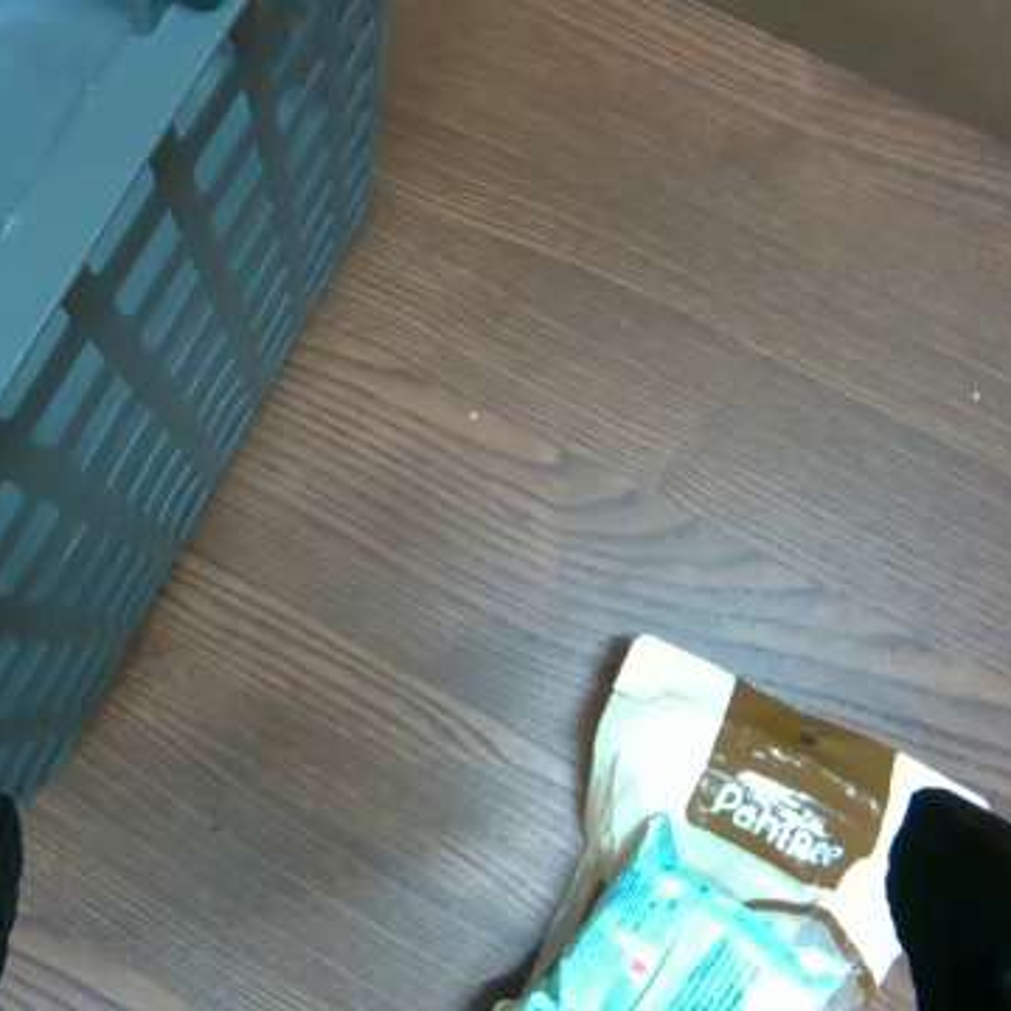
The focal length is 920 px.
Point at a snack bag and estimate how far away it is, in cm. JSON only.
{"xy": [725, 914], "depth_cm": 32.4}
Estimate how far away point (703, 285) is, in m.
0.442
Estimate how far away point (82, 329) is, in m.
0.193
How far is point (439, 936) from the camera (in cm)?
38.0
